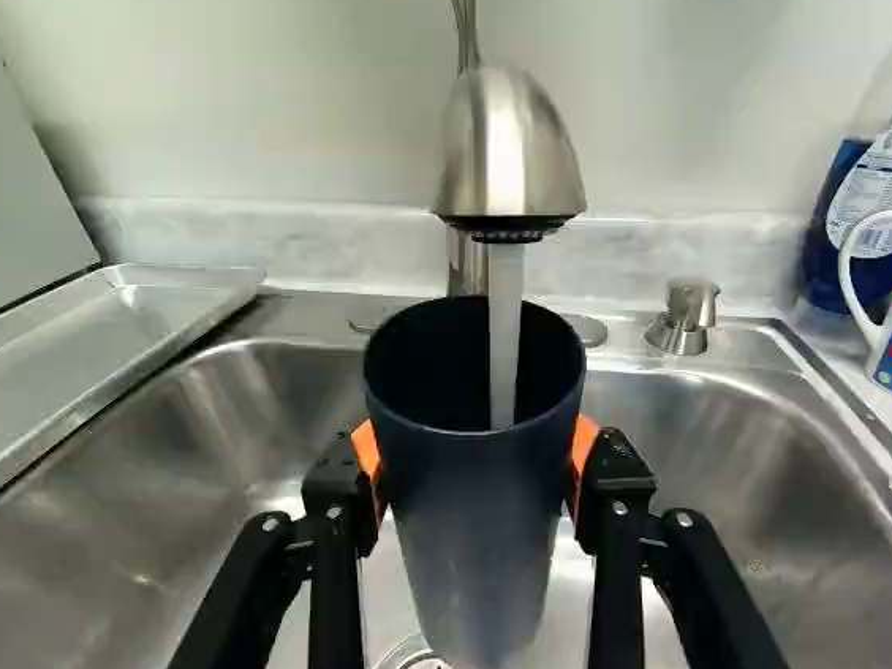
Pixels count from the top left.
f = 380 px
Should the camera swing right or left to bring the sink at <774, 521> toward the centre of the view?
right
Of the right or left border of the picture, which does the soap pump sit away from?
left
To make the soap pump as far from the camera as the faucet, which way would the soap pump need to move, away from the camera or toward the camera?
toward the camera
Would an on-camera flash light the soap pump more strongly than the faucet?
no
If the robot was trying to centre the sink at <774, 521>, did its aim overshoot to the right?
no
